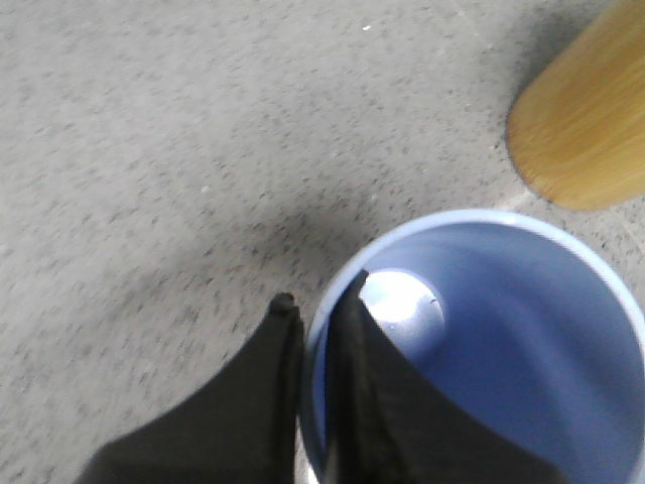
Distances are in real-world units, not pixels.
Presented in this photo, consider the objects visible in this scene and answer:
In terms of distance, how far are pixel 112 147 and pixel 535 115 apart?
21.6cm

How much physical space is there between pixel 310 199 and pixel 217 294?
68 mm

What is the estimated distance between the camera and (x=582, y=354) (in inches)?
5.10

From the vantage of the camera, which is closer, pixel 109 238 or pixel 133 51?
pixel 109 238

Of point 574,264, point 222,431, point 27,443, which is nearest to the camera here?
point 222,431

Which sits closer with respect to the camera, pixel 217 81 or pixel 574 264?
pixel 574 264

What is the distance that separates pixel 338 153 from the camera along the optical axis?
267 mm

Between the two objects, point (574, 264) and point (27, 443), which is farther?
point (27, 443)

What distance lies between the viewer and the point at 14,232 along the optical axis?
0.248 m

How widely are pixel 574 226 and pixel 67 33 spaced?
29.4 cm

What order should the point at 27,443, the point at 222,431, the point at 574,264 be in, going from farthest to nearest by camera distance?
the point at 27,443 → the point at 574,264 → the point at 222,431

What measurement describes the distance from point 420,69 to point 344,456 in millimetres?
239

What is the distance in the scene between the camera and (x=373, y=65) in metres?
0.280

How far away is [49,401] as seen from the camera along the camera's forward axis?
0.761 ft

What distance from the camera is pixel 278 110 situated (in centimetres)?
27.1

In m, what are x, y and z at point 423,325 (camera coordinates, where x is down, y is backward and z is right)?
(0.041, -0.190, 0.039)

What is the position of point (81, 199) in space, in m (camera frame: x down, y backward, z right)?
(-0.010, -0.254, -0.123)

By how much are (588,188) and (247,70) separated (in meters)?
0.185

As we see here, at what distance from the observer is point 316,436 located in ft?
0.344

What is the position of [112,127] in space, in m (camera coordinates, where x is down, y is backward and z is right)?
(-0.049, -0.263, -0.111)

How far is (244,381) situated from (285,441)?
0.011m

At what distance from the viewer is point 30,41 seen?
271mm

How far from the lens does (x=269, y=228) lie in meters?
0.256
